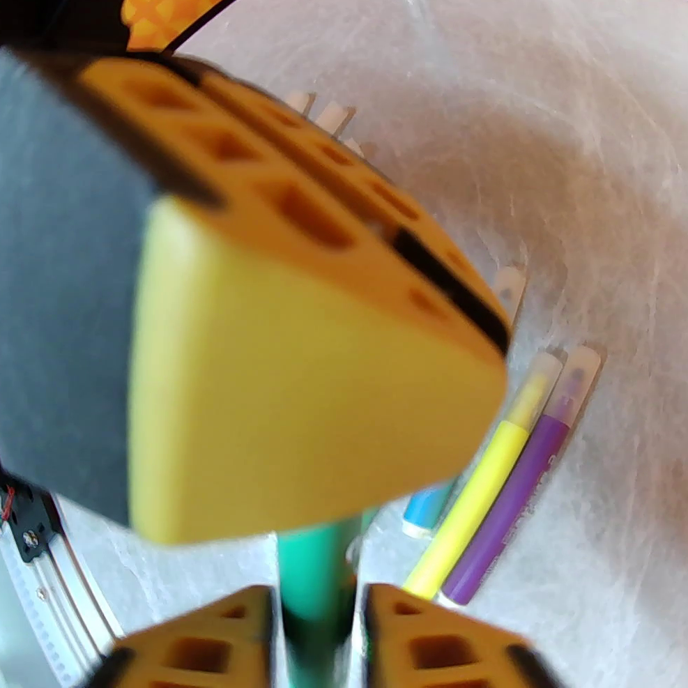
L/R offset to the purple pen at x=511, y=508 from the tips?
3.5 inches right

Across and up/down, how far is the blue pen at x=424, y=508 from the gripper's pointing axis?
2.0 inches right, 2.6 inches down

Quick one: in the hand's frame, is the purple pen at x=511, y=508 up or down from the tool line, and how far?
2.3 inches down

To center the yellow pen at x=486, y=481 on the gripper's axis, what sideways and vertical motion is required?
3.0 inches right, 2.0 inches down

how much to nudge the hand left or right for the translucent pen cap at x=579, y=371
5.0 inches right

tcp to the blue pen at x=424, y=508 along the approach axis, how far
about 3.5 inches

